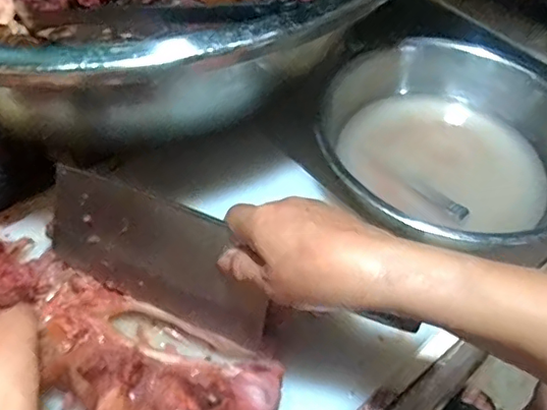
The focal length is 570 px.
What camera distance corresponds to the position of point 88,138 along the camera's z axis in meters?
0.527

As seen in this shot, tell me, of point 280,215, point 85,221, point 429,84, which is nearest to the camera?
point 280,215

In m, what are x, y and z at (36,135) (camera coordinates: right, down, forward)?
(-0.214, -0.062, 0.509)

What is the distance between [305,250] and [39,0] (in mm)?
524

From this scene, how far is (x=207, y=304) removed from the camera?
437 millimetres

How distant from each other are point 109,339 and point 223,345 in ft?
0.294

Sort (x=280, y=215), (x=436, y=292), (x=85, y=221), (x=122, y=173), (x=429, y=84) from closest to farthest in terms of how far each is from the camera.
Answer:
1. (x=436, y=292)
2. (x=280, y=215)
3. (x=85, y=221)
4. (x=122, y=173)
5. (x=429, y=84)

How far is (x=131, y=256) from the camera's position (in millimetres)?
438

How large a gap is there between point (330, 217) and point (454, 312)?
0.094 m

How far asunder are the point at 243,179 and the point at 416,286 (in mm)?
335

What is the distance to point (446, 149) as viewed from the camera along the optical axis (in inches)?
25.22

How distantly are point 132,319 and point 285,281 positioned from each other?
18.1 cm

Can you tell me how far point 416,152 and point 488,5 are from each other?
787 mm

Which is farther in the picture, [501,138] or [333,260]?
[501,138]

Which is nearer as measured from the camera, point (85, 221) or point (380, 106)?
point (85, 221)

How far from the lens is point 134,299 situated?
1.517 feet

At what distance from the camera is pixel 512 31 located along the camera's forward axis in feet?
3.990

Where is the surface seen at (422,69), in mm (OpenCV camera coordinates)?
(170, -155, 648)

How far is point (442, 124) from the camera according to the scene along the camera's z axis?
0.655 meters

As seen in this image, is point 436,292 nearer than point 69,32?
Yes

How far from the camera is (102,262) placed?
45.5 centimetres

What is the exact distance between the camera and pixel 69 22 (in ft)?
2.192

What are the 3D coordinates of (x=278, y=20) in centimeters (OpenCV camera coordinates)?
(0.4, -12.9, 39.5)
